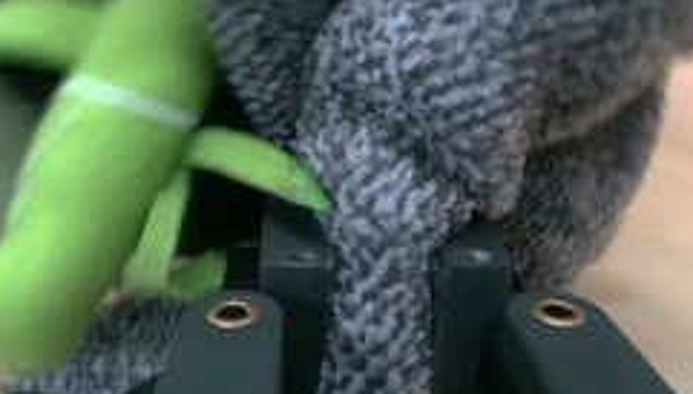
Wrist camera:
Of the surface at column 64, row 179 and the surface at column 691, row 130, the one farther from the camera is the surface at column 691, row 130.
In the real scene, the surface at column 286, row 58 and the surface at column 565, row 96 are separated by 0.034 meters, point to point.
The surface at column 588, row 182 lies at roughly 0.089 meters from the camera.
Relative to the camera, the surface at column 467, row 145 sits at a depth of 0.073 meters.
